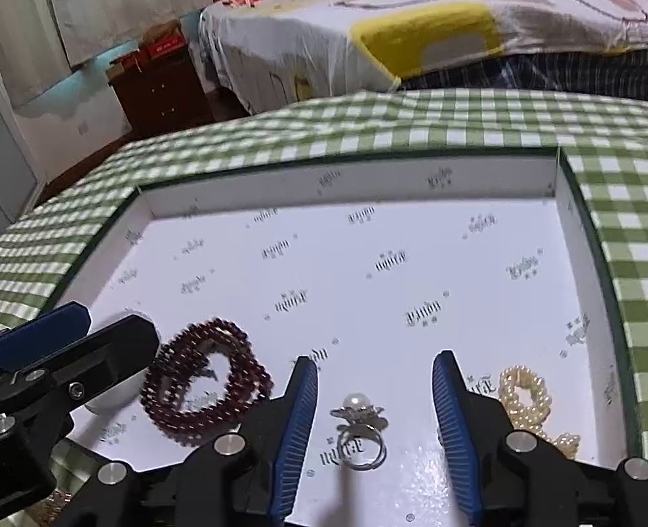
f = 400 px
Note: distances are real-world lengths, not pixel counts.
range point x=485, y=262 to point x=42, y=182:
280 cm
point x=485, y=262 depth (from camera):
20 cm
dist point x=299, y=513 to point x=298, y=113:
41 cm
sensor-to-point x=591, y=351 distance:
14 cm
